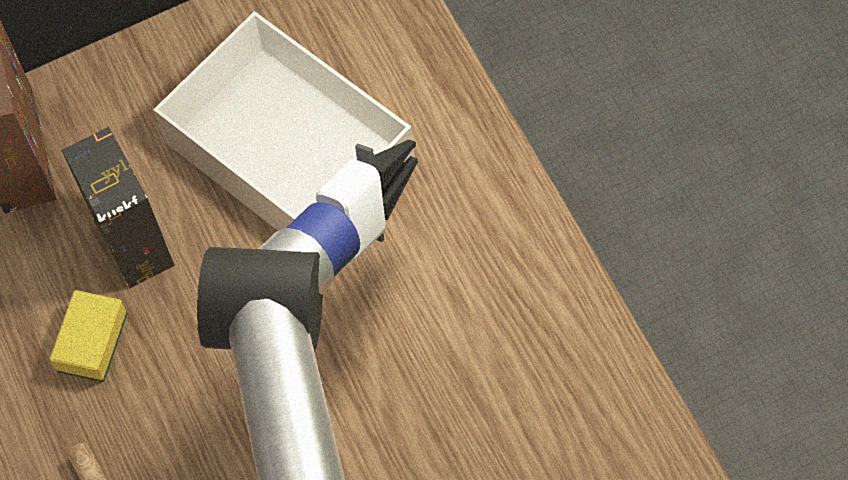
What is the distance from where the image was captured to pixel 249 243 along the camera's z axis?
2348 mm

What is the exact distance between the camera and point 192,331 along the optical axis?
7.555 feet

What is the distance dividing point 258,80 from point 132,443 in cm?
48.2

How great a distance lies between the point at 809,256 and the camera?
10.396ft

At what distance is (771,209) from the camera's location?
320.8 cm

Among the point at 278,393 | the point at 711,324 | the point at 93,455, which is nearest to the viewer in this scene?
the point at 278,393

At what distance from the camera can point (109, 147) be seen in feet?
7.259

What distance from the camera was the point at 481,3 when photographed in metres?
3.409

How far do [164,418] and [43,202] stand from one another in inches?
12.60

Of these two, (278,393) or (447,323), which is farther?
(447,323)

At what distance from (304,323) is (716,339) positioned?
1334mm

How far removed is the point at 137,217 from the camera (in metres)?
2.206

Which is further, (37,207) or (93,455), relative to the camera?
(37,207)

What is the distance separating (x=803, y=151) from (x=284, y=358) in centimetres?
159.6

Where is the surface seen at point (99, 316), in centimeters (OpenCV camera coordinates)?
(-36.9, 8.7, 227.5)

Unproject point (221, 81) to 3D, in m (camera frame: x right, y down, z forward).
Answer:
(-0.245, -0.192, 2.424)

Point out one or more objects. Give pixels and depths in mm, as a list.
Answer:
- box (119, 207): 2179 mm

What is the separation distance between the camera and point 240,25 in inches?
93.85
